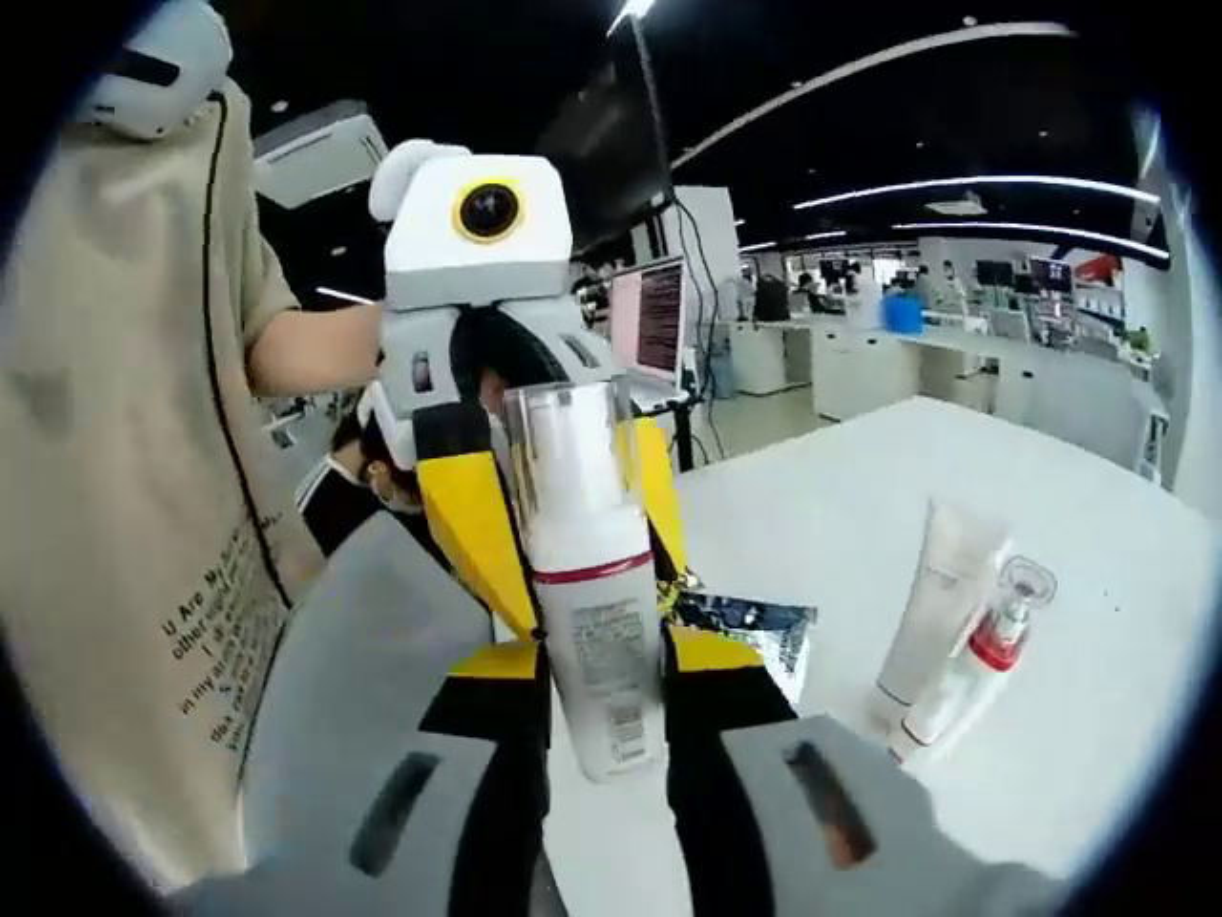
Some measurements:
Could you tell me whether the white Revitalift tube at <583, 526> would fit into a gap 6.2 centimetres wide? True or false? True
